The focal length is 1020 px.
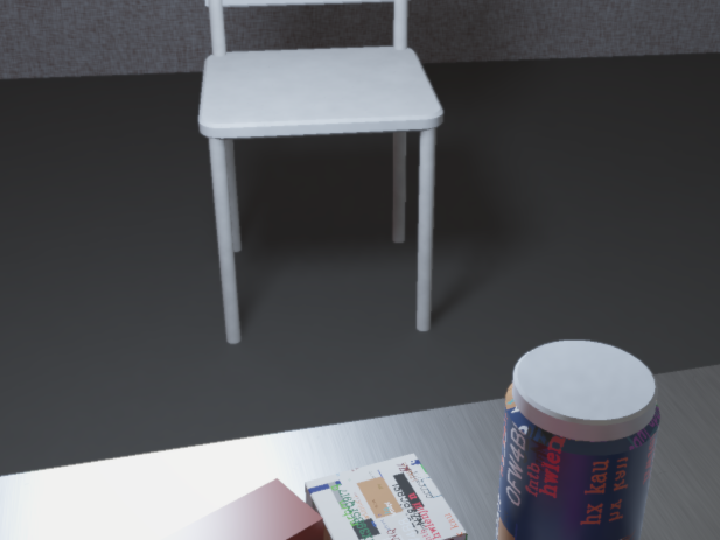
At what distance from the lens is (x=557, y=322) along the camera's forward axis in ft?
6.802

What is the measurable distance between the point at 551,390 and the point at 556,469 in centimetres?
4.4

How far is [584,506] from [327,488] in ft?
0.564

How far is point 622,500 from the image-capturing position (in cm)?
57.3

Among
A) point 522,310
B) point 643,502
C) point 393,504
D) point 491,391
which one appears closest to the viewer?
point 643,502

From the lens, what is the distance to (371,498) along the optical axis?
0.650m

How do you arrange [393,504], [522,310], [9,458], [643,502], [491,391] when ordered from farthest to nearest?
[522,310]
[491,391]
[9,458]
[393,504]
[643,502]

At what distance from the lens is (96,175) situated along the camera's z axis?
8.945 feet

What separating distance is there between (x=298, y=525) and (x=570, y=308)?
157.8 cm

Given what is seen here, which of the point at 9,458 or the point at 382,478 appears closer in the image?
the point at 382,478

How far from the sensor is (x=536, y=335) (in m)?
2.033

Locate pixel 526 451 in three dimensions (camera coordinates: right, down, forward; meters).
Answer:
(0.094, 0.102, 0.572)

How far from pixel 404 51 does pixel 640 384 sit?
1655 mm

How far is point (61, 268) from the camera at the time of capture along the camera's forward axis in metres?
2.289

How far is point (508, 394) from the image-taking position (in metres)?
0.598

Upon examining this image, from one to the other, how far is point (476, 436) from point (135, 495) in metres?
0.245

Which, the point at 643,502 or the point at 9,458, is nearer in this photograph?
the point at 643,502

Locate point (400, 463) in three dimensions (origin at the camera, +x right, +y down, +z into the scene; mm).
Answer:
(27, 129, 679)

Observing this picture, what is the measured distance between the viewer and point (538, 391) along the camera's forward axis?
1.867ft

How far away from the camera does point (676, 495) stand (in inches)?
27.20

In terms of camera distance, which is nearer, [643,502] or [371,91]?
[643,502]

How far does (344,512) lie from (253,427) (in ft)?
3.838

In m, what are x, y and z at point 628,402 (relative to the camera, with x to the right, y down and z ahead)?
(0.147, 0.073, 0.559)
